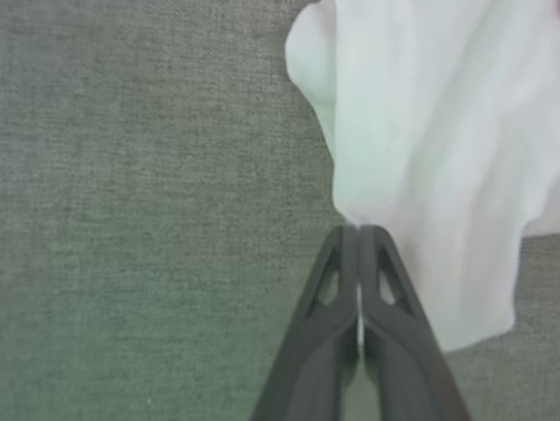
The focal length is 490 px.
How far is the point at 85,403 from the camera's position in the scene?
14.2cm

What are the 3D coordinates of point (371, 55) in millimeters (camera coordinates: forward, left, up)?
(110, -21, 36)

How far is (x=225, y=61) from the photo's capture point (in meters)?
0.14

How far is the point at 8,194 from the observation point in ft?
0.46

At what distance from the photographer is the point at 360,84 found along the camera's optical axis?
11.1 cm

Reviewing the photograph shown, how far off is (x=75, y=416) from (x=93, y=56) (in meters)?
0.09

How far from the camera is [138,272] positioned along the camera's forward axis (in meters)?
0.14

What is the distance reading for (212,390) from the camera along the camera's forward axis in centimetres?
14.2

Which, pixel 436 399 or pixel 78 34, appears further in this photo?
pixel 78 34

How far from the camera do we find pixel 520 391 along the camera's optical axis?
14.4cm

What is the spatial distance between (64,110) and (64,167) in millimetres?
15

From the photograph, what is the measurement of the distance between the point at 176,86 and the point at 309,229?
2.11 inches

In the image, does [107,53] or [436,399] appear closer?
[436,399]

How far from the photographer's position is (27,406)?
0.14 meters

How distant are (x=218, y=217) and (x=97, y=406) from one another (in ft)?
0.19

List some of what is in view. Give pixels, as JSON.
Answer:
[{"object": "sleeve", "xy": [448, 113]}]

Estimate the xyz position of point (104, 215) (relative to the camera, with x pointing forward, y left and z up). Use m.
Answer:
(0.139, 0.045, -0.001)

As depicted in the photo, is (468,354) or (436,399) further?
(468,354)
